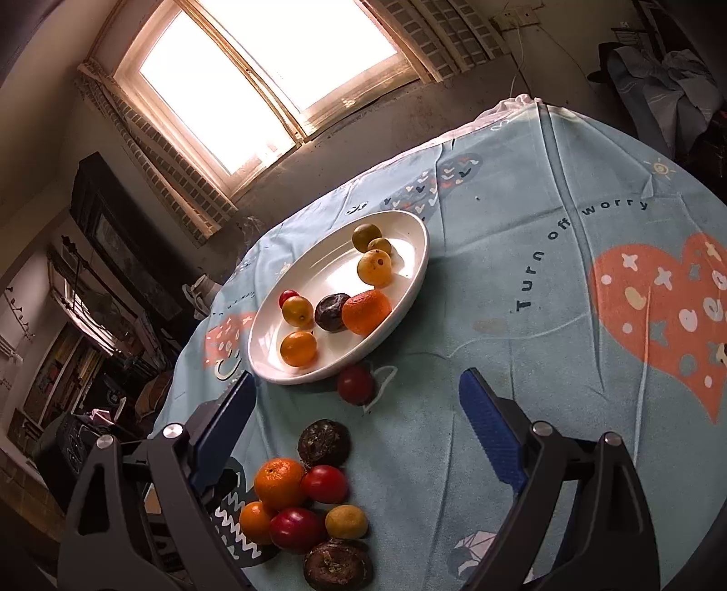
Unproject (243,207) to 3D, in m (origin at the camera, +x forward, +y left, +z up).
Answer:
(1.251, 0.579, 0.438)

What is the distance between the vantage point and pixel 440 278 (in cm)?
25.7

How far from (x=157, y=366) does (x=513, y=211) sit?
232.8 cm

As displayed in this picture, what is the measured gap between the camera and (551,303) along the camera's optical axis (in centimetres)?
16.1

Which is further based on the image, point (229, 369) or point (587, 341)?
point (229, 369)

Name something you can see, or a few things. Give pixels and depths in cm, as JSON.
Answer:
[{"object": "red plum", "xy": [356, 384], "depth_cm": 21.1}]

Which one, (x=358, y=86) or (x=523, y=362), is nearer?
(x=523, y=362)

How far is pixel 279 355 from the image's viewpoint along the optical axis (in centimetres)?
32.1

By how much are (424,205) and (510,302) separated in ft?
0.657

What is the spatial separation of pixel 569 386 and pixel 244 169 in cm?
131.5

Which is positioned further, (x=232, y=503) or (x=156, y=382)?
(x=156, y=382)

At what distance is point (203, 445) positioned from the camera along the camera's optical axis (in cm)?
6.8

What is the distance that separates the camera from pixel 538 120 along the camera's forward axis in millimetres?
303

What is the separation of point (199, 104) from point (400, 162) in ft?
3.849

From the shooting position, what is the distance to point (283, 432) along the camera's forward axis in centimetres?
24.2

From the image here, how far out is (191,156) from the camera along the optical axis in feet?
3.490

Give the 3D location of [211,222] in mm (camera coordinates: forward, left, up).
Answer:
(1162, 707, 351)

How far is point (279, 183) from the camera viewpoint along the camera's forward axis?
1.154 metres
